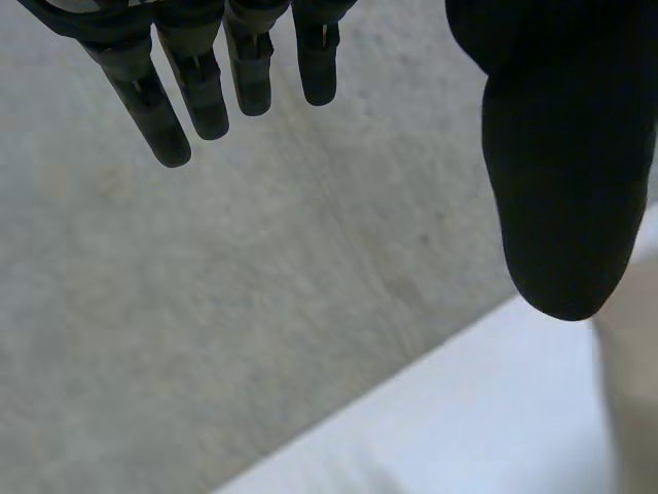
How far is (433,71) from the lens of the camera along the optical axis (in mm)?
619

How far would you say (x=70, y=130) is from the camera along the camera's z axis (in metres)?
0.501

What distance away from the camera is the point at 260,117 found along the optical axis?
0.556 meters

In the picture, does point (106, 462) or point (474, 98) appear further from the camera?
point (474, 98)

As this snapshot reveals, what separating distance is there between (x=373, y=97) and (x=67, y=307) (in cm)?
49.8

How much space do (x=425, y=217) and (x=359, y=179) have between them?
0.115 metres

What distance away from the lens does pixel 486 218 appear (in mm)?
626

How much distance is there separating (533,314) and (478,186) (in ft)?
0.686

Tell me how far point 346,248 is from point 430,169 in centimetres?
17.8

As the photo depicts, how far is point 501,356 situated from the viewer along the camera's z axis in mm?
474

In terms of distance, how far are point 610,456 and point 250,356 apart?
0.397 meters

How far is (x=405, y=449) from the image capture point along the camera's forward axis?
39.6 centimetres

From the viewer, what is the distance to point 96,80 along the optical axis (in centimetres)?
51.0

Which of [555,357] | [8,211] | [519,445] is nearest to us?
[519,445]

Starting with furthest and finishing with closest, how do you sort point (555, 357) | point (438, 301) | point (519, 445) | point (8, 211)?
point (438, 301) → point (8, 211) → point (555, 357) → point (519, 445)

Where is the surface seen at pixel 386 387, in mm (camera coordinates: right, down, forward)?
(77, 189, 556)

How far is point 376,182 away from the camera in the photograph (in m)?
0.589

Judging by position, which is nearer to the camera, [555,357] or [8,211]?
[555,357]

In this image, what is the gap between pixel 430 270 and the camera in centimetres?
60.1

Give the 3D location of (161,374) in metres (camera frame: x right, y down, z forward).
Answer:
(-0.214, 0.157, 0.511)

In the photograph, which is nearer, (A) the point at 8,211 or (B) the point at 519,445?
(B) the point at 519,445

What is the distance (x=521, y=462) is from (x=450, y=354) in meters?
0.249

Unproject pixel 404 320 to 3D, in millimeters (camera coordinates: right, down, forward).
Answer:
(108, 102, 588)
